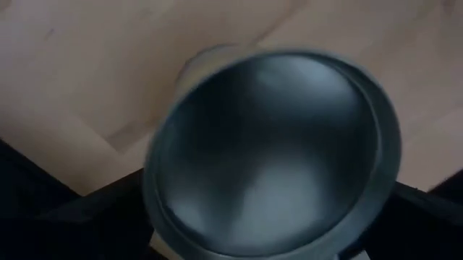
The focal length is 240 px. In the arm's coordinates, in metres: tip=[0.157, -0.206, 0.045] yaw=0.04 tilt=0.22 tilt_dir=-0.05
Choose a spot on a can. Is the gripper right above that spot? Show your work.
Can: pixel (275, 151)
Where the gripper would land: (254, 173)
Offset right in the image ~ -0.003 m
Offset up in the image ~ 0.025 m
Image right, in the arm's axes = (cos(yaw), sin(yaw)) = (cos(0.04), sin(0.04)) = (0.999, 0.040)
Image up, in the arm's axes = (-sin(yaw), cos(yaw)) = (-0.040, 0.999)
Move = offset right * image right + offset up * image up = -0.003 * (0.999, 0.040) + 0.025 * (-0.040, 0.999) = (-0.004, 0.025) m
Target = tip + move = (0.157, -0.206) + (-0.004, 0.025) = (0.153, -0.181) m
Distance to move = sqrt((-0.004)**2 + 0.025**2) = 0.025 m
Lined up (within 0.02 m)? 0.025 >= 0.02, so no
